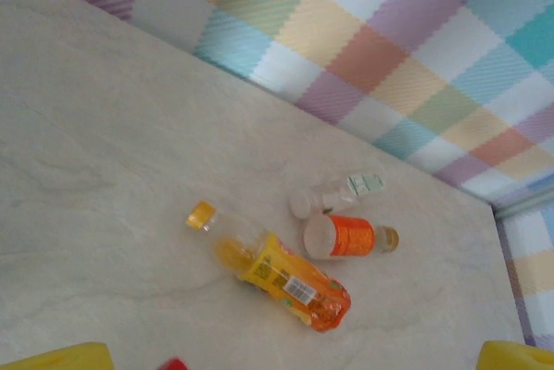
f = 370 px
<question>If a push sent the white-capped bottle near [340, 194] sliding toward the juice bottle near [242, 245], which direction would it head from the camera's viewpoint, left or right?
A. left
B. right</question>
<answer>A</answer>
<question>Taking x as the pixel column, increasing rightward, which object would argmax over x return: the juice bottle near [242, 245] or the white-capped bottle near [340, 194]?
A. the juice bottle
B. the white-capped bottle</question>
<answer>B</answer>
